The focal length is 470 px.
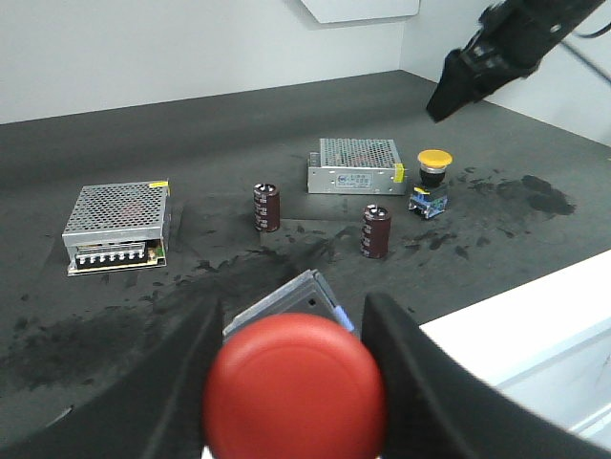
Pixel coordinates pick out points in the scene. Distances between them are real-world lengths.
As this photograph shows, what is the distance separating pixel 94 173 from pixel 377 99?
57.1 cm

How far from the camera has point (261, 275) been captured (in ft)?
1.591

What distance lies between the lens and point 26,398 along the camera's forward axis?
14.17 inches

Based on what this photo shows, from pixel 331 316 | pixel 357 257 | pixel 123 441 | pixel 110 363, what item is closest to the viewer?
pixel 123 441

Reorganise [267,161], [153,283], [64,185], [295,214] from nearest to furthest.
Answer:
[153,283] < [295,214] < [64,185] < [267,161]

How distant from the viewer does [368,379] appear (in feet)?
0.294

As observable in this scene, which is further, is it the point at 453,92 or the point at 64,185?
the point at 64,185

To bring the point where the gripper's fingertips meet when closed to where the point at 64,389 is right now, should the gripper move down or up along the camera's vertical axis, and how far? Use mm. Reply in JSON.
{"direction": "down", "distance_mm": 109}

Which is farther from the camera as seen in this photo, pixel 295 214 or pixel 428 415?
pixel 295 214

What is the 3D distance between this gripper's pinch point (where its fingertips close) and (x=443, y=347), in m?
0.294

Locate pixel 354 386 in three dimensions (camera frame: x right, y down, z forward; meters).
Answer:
(0.011, 0.033, 0.087)

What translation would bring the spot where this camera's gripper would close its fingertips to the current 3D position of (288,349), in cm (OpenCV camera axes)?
(-0.1, -0.4, -3.3)

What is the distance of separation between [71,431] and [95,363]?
14.26 inches

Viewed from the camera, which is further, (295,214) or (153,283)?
(295,214)

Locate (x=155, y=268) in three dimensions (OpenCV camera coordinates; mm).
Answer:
(-146, 62, 496)

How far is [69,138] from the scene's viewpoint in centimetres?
79.9

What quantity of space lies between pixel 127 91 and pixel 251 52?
0.870 feet

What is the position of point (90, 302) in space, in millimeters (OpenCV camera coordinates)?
(-193, 89, 450)

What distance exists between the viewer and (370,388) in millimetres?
89

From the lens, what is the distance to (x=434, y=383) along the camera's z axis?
0.259ft

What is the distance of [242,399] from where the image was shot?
0.085 m

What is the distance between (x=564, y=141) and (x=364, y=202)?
41.1 cm

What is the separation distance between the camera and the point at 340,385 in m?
0.087

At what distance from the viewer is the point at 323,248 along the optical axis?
0.526 metres

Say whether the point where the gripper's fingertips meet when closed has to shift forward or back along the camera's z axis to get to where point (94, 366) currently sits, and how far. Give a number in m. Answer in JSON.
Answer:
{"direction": "forward", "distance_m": 0.265}

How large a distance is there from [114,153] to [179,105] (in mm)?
233

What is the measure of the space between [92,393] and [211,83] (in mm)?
745
